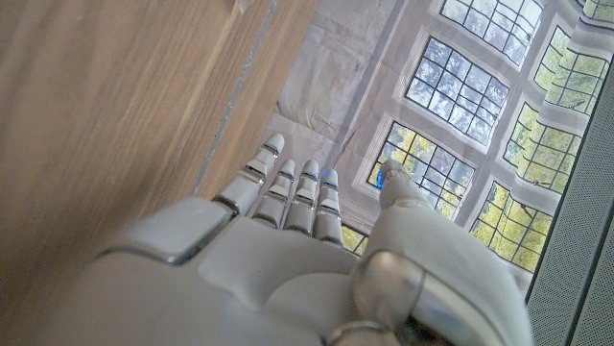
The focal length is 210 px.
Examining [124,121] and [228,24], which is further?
[228,24]

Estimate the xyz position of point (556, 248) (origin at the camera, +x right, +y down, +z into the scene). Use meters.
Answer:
(0.737, 0.187, 0.639)

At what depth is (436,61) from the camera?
563 mm

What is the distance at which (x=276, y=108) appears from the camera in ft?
1.791

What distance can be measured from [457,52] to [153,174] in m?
0.721

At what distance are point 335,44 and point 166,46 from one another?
50.2 cm

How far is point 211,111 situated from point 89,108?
0.133m

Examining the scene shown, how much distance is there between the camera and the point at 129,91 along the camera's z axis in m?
0.132

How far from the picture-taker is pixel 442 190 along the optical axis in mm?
578

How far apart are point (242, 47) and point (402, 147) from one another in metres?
0.449

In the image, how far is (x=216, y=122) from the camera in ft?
0.859

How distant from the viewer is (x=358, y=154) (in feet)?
1.805

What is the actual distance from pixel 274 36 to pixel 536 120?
0.807 m

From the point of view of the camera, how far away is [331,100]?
1.802ft

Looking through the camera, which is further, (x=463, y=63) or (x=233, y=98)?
(x=463, y=63)

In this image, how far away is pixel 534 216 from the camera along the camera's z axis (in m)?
0.641

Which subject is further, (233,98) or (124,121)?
(233,98)

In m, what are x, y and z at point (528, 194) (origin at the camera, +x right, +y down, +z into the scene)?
(0.661, 0.039, 0.648)

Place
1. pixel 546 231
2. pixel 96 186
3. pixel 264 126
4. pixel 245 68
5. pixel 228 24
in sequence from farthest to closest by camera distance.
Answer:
1. pixel 546 231
2. pixel 264 126
3. pixel 245 68
4. pixel 228 24
5. pixel 96 186

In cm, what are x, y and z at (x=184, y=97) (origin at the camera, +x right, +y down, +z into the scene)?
(-10.9, -6.6, 18.4)

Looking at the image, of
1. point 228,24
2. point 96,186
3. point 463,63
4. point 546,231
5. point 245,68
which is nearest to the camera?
point 96,186

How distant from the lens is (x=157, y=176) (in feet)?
0.633

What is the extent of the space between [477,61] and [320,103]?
439 millimetres
